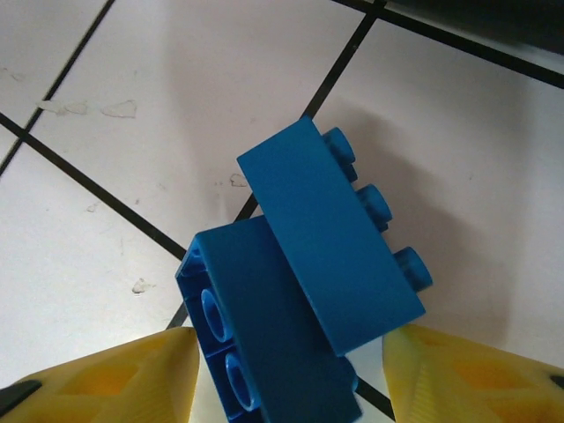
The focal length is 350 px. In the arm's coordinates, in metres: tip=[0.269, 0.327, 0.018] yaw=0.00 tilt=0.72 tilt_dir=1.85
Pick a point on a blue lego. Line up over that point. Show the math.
Blue lego: at (359, 286)
Going straight down, the gripper lands at: (289, 343)
Gap right in the picture ≈ 0.021 m
Gap up in the picture ≈ 0.014 m
Picture right, in the arm's axes = (cos(yaw), sin(yaw)) = (cos(0.00), sin(0.00)) = (1.000, 0.000)
Picture up, in the arm's axes = (-sin(yaw), cos(yaw)) = (0.000, 1.000)
Move = gap right · picture right + gap up · picture up = 0.021 · (1.000, 0.000) + 0.014 · (0.000, 1.000) = (0.021, 0.014) m
Goal = tip + move = (0.269, 0.327) + (0.021, 0.014) = (0.290, 0.341) m
Length of the move = √(0.021² + 0.014²) = 0.025 m
Lined up before moving (within 0.02 m)? 0.025 ≥ 0.02, so no
